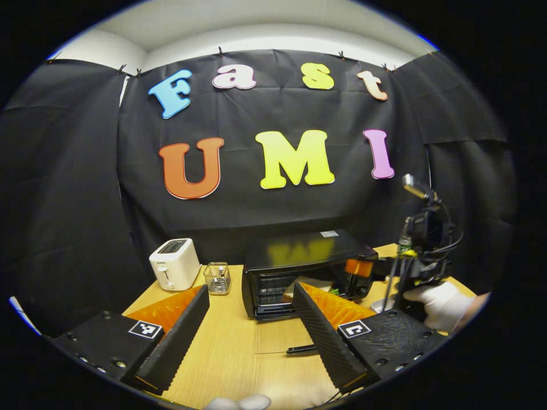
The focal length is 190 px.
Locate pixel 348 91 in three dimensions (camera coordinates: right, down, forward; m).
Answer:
(0.435, -0.698, 0.750)

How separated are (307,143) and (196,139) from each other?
1.641 ft

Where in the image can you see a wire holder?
(218,278)

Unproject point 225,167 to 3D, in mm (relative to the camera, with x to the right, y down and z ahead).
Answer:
(-199, -182, 730)

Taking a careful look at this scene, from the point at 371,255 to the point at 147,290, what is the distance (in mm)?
686

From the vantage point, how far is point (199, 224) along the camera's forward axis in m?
0.71

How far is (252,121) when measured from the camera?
744mm

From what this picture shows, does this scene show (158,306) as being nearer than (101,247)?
Yes

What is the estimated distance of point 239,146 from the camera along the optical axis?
740mm

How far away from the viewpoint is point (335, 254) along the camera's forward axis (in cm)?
38.4

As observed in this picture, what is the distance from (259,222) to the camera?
0.73 metres

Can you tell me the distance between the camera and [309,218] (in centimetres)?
75.4

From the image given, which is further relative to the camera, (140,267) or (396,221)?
(396,221)

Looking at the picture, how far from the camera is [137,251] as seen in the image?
2.223ft

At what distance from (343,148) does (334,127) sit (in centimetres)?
12.8

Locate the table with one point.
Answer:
[233,353]

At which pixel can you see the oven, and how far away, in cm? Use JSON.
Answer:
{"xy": [307, 267], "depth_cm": 35.4}

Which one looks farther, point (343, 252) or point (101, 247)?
point (101, 247)

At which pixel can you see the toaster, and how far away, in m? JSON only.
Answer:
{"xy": [174, 263], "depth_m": 0.458}

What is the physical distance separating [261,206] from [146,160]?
1.937 ft

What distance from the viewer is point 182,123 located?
702 mm
